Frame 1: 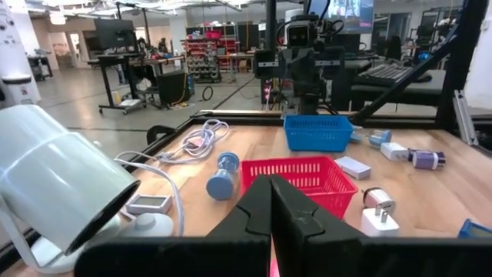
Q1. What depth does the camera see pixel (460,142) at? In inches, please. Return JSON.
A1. {"answer_in": 22.9}

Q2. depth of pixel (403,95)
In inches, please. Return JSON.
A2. {"answer_in": 34.4}

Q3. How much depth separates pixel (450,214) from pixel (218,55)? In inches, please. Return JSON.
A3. {"answer_in": 176.5}

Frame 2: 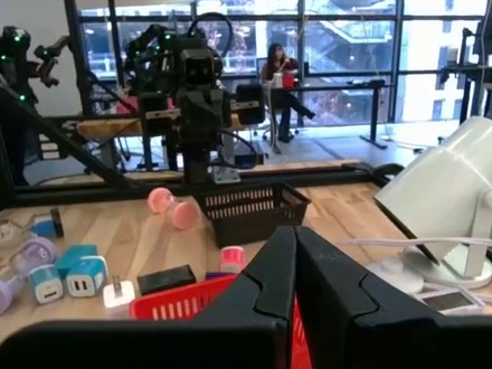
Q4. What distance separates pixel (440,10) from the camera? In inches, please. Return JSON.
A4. {"answer_in": 166.3}

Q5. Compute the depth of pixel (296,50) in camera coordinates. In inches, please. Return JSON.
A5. {"answer_in": 167.4}

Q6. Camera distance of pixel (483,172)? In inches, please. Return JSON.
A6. {"answer_in": 14.5}

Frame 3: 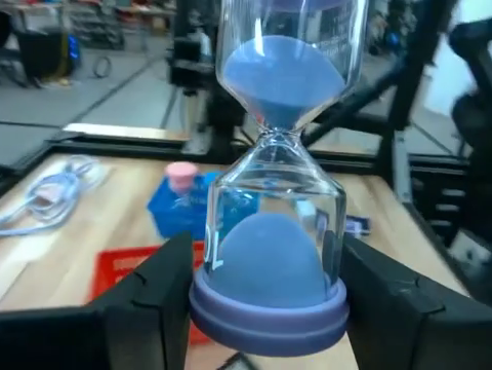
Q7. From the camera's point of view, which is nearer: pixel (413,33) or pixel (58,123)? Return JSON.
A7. {"answer": "pixel (413,33)"}

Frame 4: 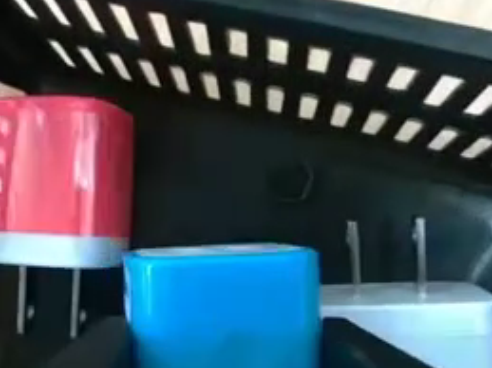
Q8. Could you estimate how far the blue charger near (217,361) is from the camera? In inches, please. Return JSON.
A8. {"answer_in": 3.6}

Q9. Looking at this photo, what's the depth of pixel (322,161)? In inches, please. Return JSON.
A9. {"answer_in": 5.5}

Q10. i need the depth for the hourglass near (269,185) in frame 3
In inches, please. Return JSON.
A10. {"answer_in": 3.1}

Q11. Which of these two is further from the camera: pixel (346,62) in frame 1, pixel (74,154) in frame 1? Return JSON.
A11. {"answer": "pixel (346,62) in frame 1"}

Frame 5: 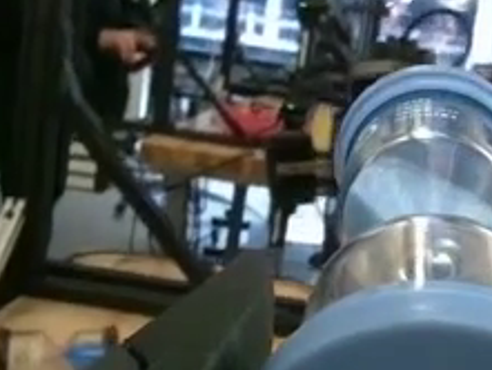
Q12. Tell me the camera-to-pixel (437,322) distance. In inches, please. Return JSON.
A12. {"answer_in": 2.7}

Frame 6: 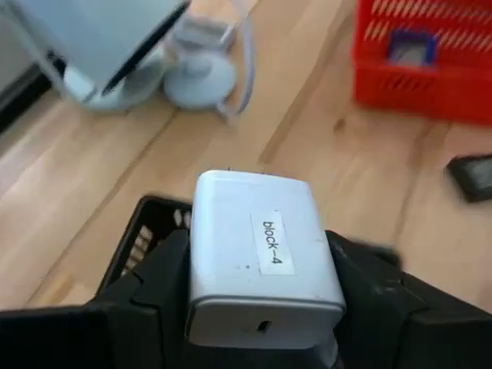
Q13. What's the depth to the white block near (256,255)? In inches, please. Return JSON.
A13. {"answer_in": 3.3}

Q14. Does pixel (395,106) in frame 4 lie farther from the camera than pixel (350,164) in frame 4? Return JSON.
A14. {"answer": false}

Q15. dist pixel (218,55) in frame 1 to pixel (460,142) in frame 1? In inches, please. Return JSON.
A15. {"answer_in": 184.6}

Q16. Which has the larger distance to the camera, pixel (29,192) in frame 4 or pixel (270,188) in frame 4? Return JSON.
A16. {"answer": "pixel (270,188) in frame 4"}

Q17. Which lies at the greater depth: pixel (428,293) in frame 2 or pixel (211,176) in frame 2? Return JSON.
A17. {"answer": "pixel (211,176) in frame 2"}

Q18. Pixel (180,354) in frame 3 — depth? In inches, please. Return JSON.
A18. {"answer_in": 3.0}

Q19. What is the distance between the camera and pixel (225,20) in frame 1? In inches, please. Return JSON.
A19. {"answer_in": 187.5}

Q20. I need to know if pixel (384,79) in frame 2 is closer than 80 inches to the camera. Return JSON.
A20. {"answer": false}

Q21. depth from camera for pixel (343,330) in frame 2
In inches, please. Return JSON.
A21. {"answer_in": 2.4}

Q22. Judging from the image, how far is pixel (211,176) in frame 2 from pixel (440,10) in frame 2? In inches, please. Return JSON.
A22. {"answer_in": 186.0}

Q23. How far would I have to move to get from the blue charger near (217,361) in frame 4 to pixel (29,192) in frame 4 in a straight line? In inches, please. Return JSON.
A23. {"answer_in": 2.0}

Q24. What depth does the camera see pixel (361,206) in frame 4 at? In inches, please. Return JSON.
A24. {"answer_in": 5.5}

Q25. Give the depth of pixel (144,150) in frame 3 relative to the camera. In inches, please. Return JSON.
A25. {"answer_in": 28.4}

